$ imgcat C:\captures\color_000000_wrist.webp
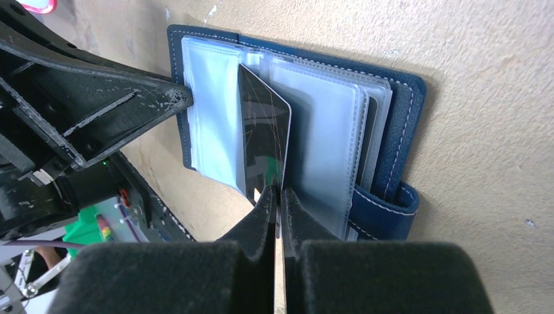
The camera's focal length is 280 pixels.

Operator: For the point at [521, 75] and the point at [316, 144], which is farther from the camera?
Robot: The point at [316, 144]
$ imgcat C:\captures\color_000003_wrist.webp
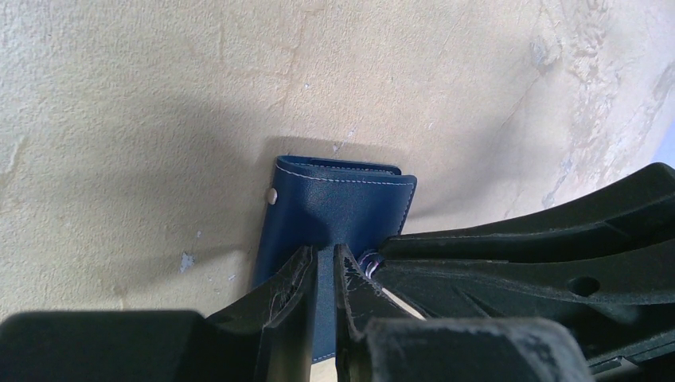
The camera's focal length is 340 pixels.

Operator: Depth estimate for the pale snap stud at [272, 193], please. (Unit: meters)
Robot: ~0.142 m
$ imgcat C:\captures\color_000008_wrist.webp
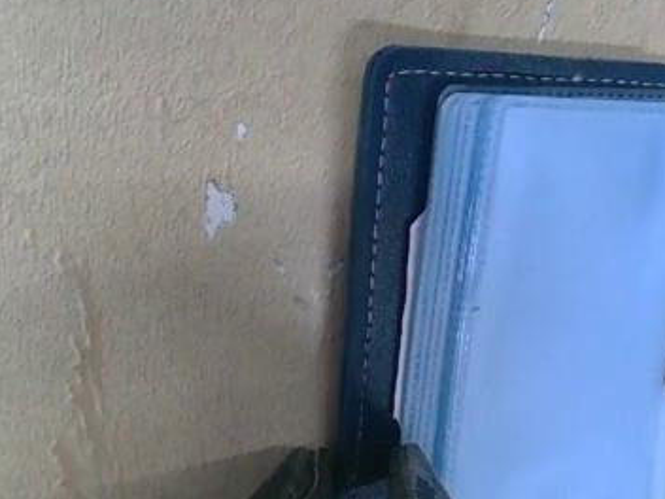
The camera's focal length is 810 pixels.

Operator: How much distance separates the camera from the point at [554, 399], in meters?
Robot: ~0.152 m
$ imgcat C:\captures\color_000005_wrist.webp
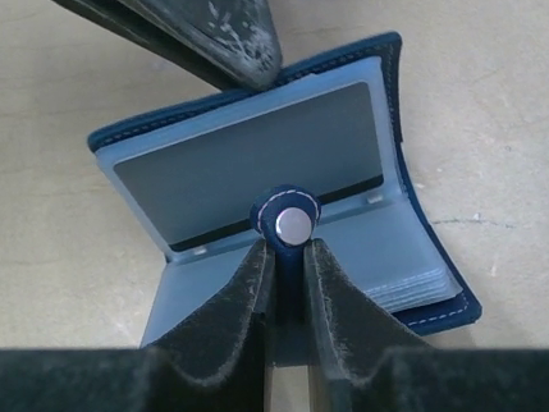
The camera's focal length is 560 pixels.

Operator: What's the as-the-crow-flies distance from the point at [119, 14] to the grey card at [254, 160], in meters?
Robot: ~0.062 m
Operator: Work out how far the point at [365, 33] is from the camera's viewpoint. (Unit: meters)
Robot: ~0.252 m
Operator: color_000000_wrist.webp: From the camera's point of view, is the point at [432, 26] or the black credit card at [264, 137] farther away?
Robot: The black credit card at [264, 137]
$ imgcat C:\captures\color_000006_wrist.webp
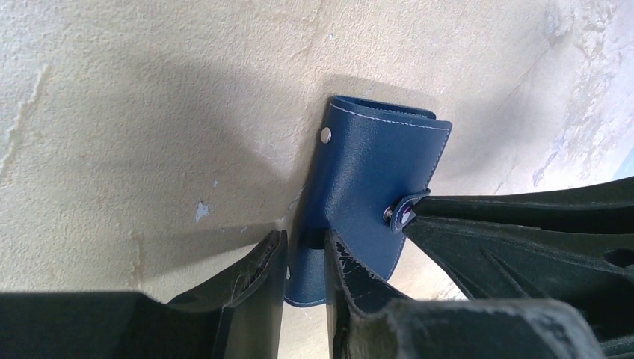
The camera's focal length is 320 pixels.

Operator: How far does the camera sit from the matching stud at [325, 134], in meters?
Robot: ~0.136 m
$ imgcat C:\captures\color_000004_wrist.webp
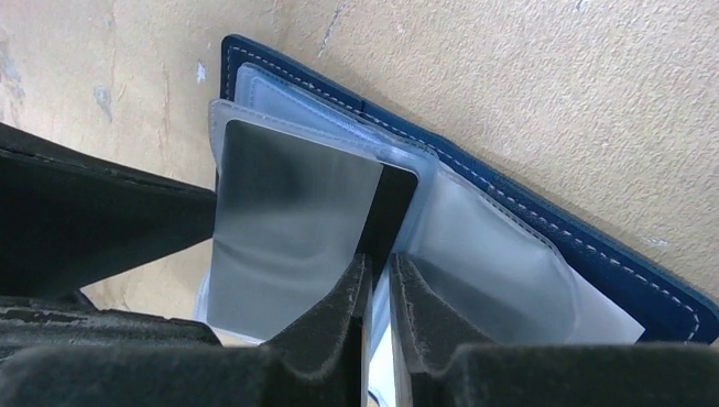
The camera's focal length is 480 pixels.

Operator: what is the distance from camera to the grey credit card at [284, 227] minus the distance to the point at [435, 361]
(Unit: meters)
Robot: ~0.078 m
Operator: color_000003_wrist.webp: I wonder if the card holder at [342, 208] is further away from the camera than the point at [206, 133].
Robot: Yes
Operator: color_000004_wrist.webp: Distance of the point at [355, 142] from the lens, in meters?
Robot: ~0.137 m
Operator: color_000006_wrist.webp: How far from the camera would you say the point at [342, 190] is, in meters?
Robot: ~0.146 m
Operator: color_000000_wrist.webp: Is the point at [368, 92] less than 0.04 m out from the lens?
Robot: No
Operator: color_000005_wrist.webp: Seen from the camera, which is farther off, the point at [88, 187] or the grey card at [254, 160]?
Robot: The point at [88, 187]
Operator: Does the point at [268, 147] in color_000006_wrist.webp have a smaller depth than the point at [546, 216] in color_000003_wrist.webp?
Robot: Yes
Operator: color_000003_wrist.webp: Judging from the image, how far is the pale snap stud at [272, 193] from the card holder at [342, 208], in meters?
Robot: ~0.032 m
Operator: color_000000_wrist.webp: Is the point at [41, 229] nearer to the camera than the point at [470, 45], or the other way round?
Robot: The point at [470, 45]
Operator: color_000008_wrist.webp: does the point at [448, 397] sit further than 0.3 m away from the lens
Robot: No
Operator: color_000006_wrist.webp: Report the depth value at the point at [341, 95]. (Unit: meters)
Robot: ~0.138 m
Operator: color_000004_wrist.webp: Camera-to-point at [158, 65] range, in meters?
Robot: ~0.201 m
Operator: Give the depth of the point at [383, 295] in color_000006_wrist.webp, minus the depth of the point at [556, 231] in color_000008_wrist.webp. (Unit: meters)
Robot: -0.067 m
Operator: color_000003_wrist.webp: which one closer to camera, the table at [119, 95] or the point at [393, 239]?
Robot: The table at [119, 95]
